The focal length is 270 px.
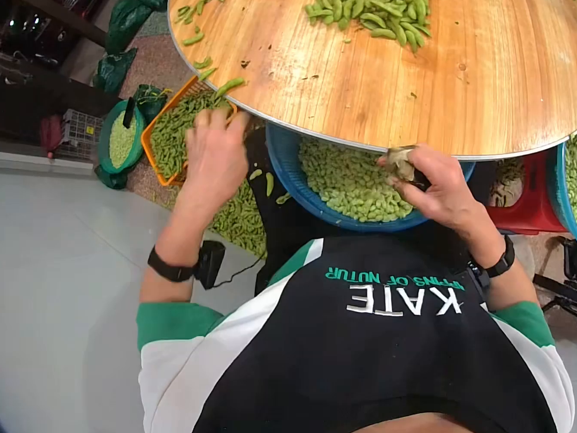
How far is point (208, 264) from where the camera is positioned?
0.353m

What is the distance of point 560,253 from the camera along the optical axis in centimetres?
77.0

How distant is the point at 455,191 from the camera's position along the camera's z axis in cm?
23.6

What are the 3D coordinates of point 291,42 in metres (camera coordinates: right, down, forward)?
(-0.008, -0.265, 0.347)

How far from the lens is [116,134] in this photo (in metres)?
1.221

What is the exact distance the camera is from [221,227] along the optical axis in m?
1.170

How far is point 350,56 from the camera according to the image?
0.326 metres

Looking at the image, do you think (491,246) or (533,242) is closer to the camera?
(491,246)

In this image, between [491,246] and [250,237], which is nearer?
[491,246]

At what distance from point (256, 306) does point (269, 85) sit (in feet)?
0.987

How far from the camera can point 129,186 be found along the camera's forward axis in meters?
1.325

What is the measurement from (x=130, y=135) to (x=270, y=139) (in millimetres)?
1122

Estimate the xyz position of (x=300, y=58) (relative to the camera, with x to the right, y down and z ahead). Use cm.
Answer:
(0.9, -23.2, 34.4)

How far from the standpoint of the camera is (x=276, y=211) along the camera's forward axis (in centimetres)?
54.5

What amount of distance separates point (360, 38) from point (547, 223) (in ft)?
2.247

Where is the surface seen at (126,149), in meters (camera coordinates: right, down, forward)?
(-0.913, -0.336, 1.229)

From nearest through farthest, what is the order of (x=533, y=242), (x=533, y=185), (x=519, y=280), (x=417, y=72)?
(x=519, y=280), (x=417, y=72), (x=533, y=185), (x=533, y=242)

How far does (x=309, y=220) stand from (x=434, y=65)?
348mm

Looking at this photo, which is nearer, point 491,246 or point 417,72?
point 491,246

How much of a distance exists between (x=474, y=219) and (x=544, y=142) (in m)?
0.211

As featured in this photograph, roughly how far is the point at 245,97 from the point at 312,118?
0.111 m

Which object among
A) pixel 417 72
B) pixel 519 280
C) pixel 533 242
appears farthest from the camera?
pixel 533 242

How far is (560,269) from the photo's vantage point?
0.756m
